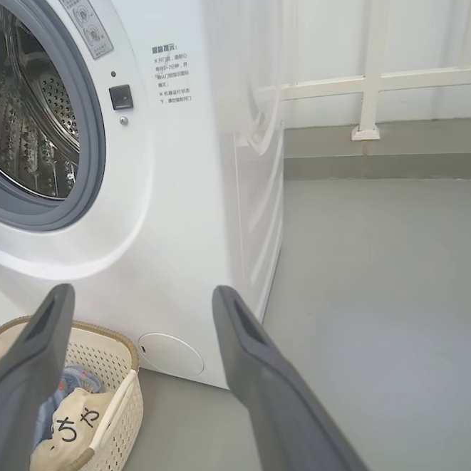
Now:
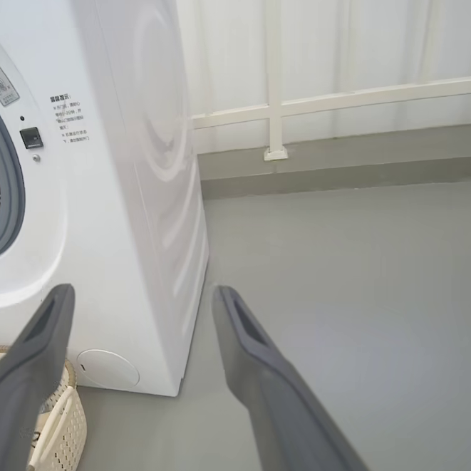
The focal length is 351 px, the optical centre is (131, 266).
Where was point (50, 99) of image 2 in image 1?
[152, 50]
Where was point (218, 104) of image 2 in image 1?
[304, 74]
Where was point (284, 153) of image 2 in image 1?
[376, 133]
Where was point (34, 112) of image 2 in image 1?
[129, 66]
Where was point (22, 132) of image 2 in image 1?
[111, 90]
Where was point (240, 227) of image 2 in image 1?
[318, 213]
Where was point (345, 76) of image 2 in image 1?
[460, 47]
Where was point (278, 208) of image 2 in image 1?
[363, 195]
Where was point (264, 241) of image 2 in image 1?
[346, 231]
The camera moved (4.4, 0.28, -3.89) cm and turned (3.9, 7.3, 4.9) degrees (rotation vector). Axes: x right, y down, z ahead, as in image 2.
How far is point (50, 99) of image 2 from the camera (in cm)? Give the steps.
Same point in image 1: (152, 50)
Lens distortion: small
Corrected for the turn = (152, 50) rotated by (-3.9, -7.3, -4.9) degrees = (90, 82)
Shift in x = 90 - 50 = 40 px
Pixels from centre = 90 - 131 = -41 px
Depth = (focal length * move right - pixels from centre * move ahead) / shift = (351 * 4.4 - (-41) * (-3.89)) / 40 = (1544.4 - 159.49) / 40 = 1384.91 / 40 = 34.6 cm
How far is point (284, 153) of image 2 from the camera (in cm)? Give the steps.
Same point in image 1: (376, 133)
Lens distortion: too large to triangulate
Estimated depth ~ 116.0 cm
